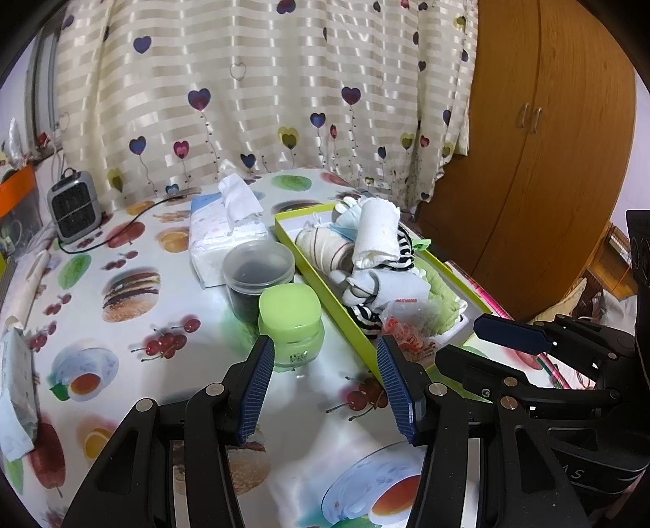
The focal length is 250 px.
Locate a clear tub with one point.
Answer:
[258, 272]

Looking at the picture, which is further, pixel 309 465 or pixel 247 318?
pixel 247 318

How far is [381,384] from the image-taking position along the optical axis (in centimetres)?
20.7

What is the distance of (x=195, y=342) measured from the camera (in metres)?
0.22

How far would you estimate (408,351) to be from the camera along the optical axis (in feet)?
0.65

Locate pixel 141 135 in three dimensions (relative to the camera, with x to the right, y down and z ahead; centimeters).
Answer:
(-43.8, -33.8, 40.9)

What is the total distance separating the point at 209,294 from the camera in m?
0.27

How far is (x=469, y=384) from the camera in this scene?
0.328 ft

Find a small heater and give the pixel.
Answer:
(73, 211)

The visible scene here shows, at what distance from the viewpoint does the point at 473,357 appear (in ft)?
0.35

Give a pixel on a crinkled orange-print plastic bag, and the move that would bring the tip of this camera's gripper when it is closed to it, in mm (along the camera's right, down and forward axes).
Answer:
[410, 329], offset (79, 14, 86)

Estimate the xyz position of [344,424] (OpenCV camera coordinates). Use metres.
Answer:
(0.017, 0.121, 0.178)

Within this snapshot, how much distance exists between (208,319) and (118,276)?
18.1 centimetres

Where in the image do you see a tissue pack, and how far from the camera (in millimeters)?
(224, 228), 249 millimeters

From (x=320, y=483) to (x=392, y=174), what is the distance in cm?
96.8

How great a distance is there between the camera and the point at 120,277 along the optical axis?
269mm

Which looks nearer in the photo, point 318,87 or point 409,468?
point 409,468

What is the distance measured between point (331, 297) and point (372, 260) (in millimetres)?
53

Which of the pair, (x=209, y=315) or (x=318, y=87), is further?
(x=318, y=87)

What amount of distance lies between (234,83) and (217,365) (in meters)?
0.63

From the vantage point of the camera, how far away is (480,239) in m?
0.88

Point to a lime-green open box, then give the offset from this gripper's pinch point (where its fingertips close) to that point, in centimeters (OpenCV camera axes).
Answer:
[321, 284], offset (-0.3, -2.6, 12.4)

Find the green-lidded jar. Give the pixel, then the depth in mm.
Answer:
(291, 325), 177 mm
